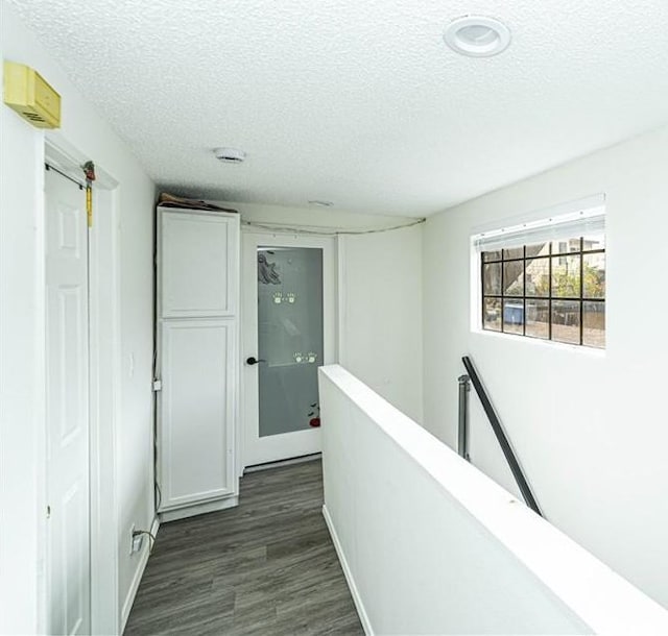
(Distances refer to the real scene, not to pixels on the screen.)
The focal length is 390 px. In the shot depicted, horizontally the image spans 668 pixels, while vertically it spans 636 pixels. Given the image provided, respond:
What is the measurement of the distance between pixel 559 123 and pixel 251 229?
237cm

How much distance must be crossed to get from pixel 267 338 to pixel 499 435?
203cm

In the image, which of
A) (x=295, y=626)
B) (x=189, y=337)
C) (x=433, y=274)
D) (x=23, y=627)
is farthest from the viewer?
(x=433, y=274)

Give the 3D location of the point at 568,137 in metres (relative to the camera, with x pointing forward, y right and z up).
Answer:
(1.79, 1.09, 0.84)

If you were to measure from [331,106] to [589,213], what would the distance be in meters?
1.56

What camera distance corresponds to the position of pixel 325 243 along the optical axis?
143 inches

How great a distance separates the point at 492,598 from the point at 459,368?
2.57 metres

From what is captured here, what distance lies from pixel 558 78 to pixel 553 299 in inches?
61.4

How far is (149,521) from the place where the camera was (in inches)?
95.7

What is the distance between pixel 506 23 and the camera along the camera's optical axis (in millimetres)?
1002

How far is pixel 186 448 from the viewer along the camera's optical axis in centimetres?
269

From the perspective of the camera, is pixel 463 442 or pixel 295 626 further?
pixel 463 442

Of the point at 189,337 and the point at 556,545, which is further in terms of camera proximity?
the point at 189,337

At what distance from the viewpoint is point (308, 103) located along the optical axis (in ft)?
4.81

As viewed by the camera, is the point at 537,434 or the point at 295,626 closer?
the point at 295,626

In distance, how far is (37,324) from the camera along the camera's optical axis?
3.35 ft

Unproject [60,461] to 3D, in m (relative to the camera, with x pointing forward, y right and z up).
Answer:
(1.41, -1.01, -0.53)

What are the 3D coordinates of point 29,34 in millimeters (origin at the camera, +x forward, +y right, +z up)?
(1045, -826, 769)

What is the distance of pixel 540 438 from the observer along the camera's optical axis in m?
2.39

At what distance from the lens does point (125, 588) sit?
1.90 meters

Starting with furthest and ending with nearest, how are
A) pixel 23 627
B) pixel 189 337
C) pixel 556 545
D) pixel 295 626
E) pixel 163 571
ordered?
pixel 189 337 > pixel 163 571 > pixel 295 626 > pixel 23 627 > pixel 556 545

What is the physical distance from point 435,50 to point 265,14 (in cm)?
49

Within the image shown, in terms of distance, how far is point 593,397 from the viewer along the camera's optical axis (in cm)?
204
